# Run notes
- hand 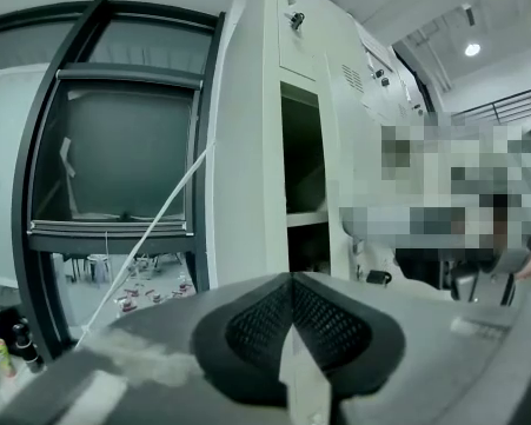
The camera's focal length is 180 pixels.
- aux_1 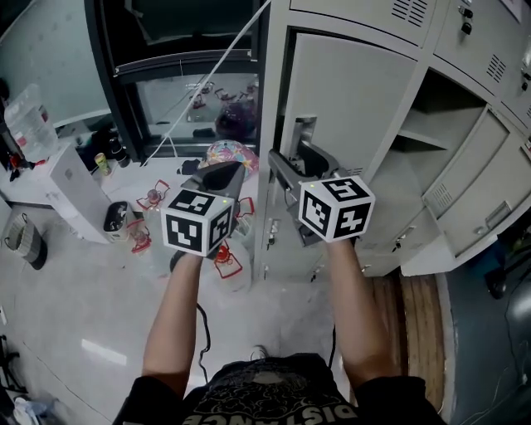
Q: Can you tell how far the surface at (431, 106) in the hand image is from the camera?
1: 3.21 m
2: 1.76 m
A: 1
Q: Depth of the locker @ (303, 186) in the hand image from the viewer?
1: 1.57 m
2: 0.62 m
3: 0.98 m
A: 2
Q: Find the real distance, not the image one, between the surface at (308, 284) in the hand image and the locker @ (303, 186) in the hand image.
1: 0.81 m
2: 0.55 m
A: 2
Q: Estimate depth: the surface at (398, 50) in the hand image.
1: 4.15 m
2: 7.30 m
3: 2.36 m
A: 3
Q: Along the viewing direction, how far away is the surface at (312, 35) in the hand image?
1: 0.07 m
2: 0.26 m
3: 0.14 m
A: 2
